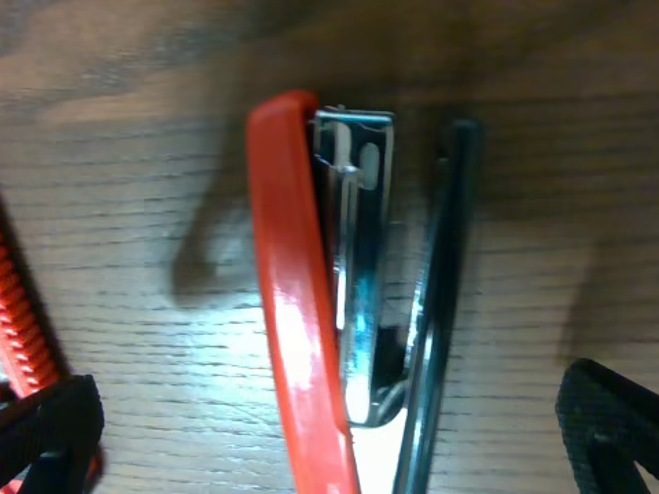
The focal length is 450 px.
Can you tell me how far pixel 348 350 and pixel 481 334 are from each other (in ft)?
0.116

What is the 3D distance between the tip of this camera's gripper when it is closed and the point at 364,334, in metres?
0.021

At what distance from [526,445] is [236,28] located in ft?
0.395

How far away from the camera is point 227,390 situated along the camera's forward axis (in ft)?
0.407

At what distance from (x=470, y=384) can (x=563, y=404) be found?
0.071 feet

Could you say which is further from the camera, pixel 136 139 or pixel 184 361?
pixel 184 361

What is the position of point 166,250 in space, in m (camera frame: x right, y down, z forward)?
(-0.041, 0.001, 0.110)

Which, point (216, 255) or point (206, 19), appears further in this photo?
point (216, 255)

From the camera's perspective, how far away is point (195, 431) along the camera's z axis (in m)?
0.132

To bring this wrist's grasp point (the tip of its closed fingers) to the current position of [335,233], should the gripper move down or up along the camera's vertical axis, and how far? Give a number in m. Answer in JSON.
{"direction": "up", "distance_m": 0.037}

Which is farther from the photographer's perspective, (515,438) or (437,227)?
(515,438)

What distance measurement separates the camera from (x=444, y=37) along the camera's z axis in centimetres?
8.3

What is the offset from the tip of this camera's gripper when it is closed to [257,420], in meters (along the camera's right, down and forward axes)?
(-0.018, 0.015, 0.032)

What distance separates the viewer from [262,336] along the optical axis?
11.5 cm

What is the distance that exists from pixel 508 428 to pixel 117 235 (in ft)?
0.363

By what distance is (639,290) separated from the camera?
0.096 metres

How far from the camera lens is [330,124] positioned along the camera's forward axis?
7.7 cm

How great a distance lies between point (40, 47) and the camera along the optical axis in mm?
96

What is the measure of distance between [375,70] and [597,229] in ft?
0.183

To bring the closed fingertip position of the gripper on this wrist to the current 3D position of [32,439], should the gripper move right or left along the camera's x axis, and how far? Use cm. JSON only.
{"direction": "left", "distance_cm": 4.6}

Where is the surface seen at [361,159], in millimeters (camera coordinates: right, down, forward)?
(6, -15, 78)

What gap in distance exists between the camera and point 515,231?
95mm

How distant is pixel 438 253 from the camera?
0.290 ft

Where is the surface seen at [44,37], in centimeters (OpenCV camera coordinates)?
(-6.2, -4.6, 9.5)
